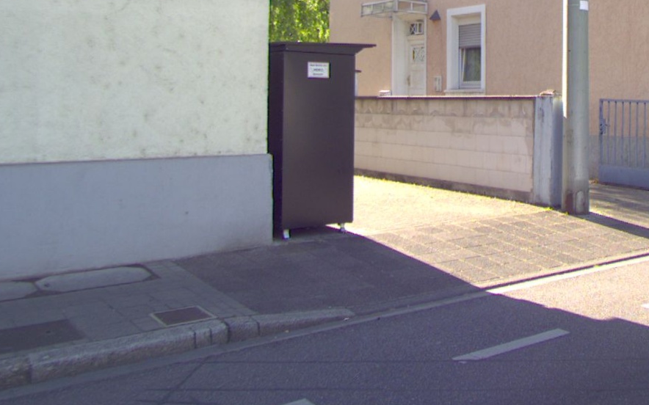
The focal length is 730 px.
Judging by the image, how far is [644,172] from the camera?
11.7 m

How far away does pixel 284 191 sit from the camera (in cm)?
754

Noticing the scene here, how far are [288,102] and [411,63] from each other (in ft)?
37.1

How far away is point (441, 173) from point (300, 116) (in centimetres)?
448

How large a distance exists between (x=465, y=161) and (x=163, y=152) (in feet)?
18.0

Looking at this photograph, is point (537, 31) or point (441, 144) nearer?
point (441, 144)

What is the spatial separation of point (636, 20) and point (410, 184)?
493 cm

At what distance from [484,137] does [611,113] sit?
11.0 ft

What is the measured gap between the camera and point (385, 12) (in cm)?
1835

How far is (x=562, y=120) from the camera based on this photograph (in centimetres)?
949

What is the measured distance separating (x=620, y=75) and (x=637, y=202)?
10.7ft

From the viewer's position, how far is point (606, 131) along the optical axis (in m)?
12.7

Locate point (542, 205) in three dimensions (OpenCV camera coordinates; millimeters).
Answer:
(2861, 72, 9403)

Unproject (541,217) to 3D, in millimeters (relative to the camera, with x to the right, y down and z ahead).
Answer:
(2674, 200, 8814)

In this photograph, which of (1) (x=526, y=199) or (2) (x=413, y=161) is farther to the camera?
(2) (x=413, y=161)

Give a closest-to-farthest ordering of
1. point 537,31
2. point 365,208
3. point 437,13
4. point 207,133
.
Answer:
point 207,133 → point 365,208 → point 537,31 → point 437,13

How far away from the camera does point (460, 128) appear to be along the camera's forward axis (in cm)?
1112

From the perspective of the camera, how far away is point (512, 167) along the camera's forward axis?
401 inches

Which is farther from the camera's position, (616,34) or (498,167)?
(616,34)

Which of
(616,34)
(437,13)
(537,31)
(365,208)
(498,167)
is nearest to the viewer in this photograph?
(365,208)

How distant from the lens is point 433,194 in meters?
10.6

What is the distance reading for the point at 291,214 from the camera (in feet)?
25.3

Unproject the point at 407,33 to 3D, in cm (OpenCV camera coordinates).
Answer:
(207, -411, 1817)
